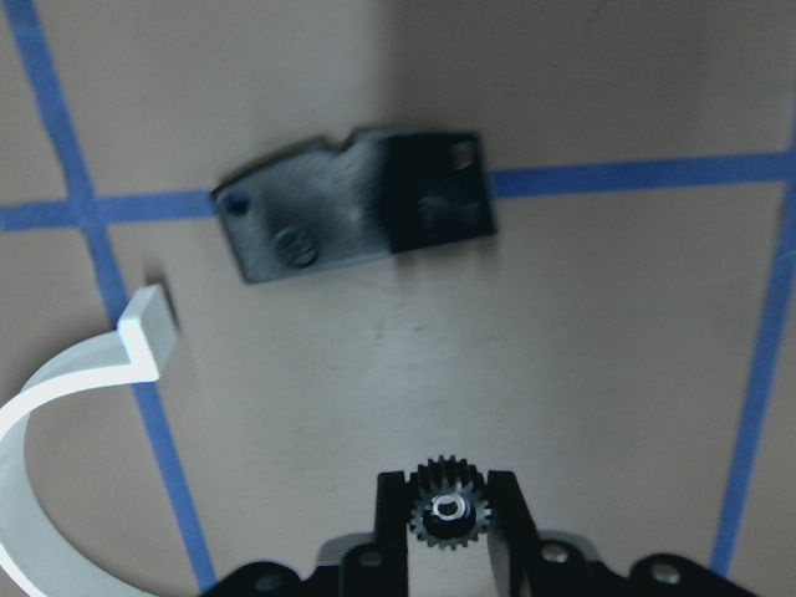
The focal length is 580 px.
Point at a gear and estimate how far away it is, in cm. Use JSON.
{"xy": [452, 510], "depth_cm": 15.4}
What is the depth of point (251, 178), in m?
0.18
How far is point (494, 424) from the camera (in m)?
0.24
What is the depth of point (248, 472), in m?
0.25
